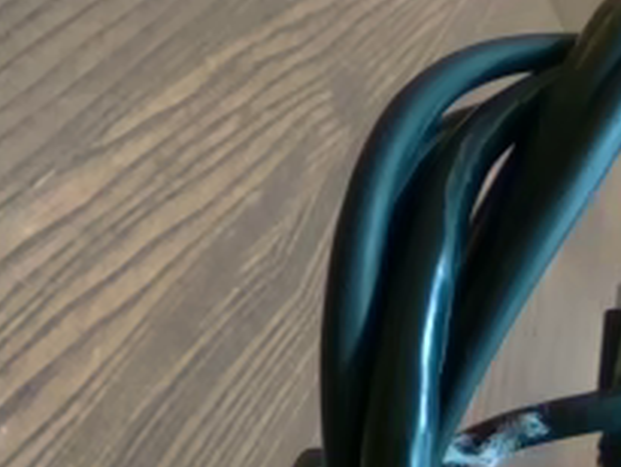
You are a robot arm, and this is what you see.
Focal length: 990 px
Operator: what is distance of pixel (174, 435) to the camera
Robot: 30.5 cm
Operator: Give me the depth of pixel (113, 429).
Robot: 28.6 cm
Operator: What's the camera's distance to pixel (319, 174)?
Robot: 43.3 cm
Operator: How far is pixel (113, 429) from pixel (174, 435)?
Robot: 2.4 cm
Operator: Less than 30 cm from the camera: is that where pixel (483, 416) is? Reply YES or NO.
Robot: NO
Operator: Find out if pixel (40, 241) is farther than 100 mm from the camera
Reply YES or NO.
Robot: YES
